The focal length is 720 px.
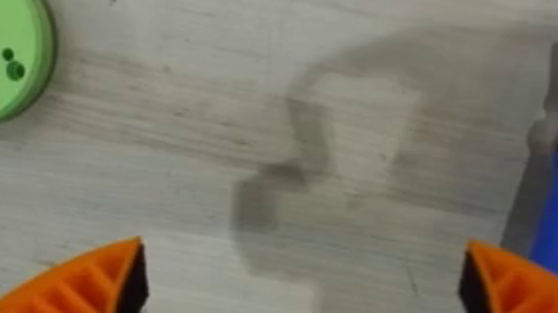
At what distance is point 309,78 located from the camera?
1.269 ft

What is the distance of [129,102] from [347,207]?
131 mm

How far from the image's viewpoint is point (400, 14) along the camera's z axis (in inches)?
14.94

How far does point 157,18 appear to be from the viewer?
390 millimetres

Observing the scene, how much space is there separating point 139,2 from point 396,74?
140 mm

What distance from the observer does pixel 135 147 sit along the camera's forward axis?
398 millimetres

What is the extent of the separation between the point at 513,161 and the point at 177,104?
182 mm

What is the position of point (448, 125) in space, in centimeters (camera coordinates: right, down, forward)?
(8.9, -1.6, 38.4)

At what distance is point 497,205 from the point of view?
38.6cm

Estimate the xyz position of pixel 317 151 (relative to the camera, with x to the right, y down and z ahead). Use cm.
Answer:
(2.1, -0.2, 39.1)

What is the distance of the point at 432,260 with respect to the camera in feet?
1.29

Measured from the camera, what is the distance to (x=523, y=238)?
1.270 ft

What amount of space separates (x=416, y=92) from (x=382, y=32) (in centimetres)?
3.5

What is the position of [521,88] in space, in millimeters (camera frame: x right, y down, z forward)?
(126, -35, 379)

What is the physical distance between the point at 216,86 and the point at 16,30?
0.344 feet

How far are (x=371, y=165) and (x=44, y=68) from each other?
18.0 cm

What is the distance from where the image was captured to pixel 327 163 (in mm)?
391

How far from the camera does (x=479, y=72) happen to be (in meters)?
0.38
